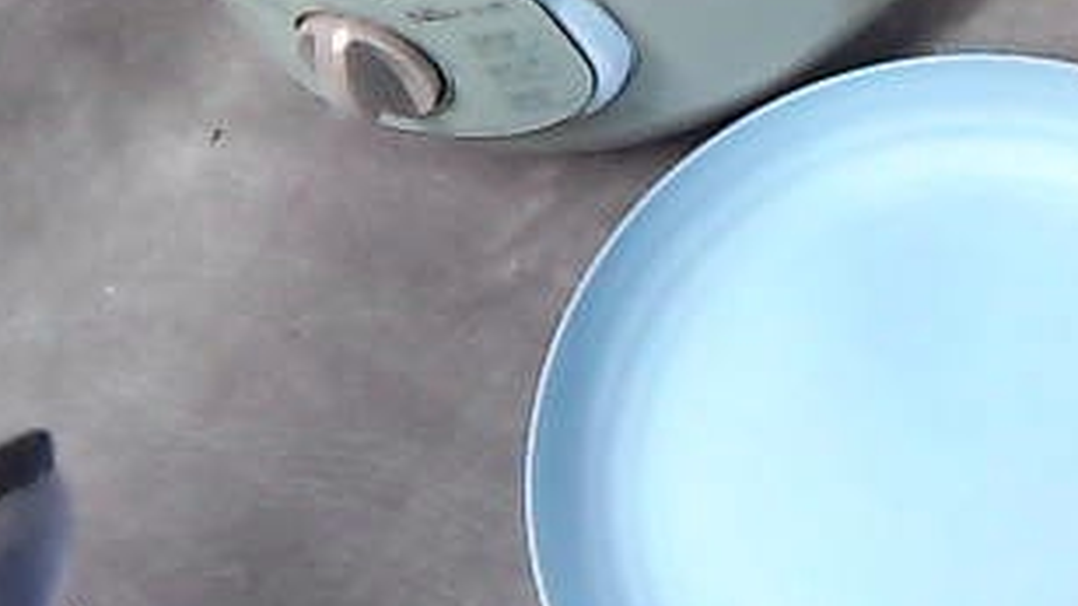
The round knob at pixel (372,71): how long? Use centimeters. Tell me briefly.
The maximum extent of the round knob at pixel (372,71) is roughly 4.0 centimeters.
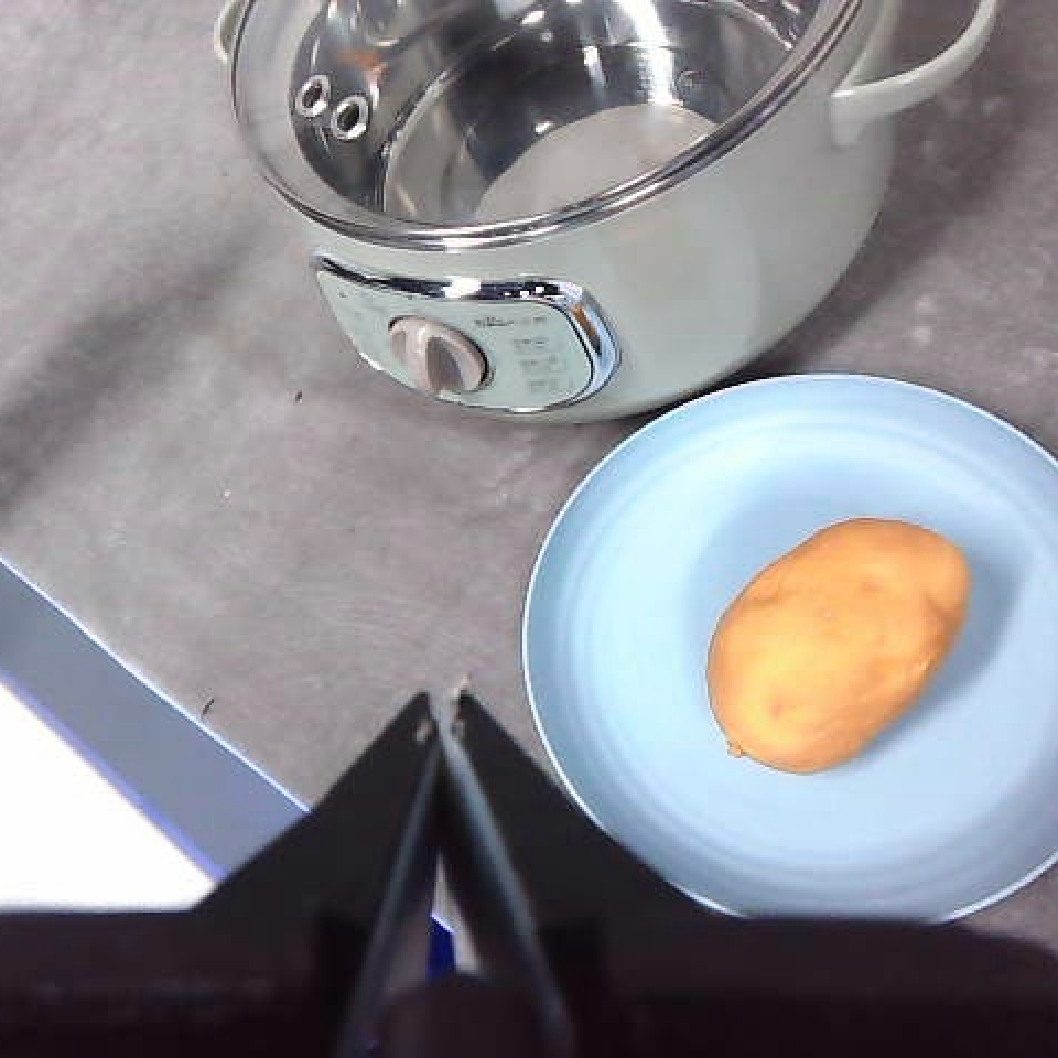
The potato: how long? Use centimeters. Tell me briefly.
The maximum extent of the potato is roughly 9.3 centimeters.
